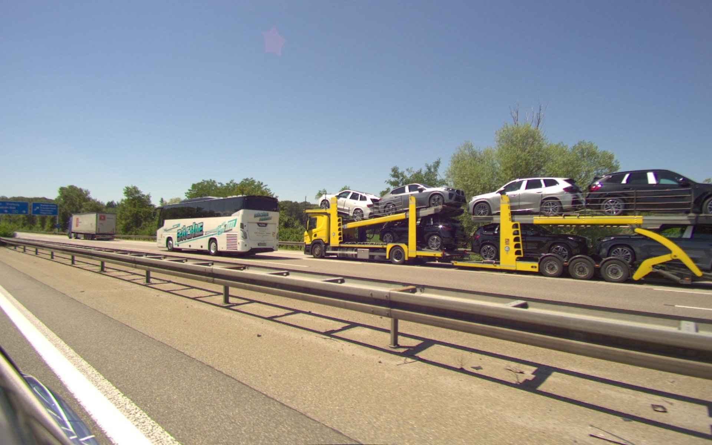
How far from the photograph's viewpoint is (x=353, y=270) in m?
15.0

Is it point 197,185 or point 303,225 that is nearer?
point 303,225

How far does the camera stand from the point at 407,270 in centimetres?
1551

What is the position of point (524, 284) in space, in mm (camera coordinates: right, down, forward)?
(5341, 1882, 11389)

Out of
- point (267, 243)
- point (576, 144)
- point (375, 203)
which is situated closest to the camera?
point (267, 243)

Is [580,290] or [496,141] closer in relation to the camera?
[580,290]

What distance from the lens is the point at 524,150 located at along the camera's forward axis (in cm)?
2713

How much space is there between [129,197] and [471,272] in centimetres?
7249

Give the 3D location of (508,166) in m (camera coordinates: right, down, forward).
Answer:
(10.87, -3.67, 25.39)

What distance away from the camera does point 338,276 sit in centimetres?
1257

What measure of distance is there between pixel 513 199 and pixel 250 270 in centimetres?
1115

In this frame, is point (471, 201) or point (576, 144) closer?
point (471, 201)

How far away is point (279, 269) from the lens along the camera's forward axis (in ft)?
48.0

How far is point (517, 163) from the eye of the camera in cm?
2548

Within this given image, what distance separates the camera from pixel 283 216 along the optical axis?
18.9 metres

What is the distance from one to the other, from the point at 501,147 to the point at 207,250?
22.4m

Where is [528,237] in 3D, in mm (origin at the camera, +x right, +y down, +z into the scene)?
(7039, 628, 14617)

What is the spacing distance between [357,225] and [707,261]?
13.7 meters

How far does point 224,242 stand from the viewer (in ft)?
68.8

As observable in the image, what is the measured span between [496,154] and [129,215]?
64688 millimetres

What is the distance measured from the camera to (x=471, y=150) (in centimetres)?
3146

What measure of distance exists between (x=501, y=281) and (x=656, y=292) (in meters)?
3.95

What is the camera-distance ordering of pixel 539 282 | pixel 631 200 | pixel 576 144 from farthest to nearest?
pixel 576 144
pixel 631 200
pixel 539 282
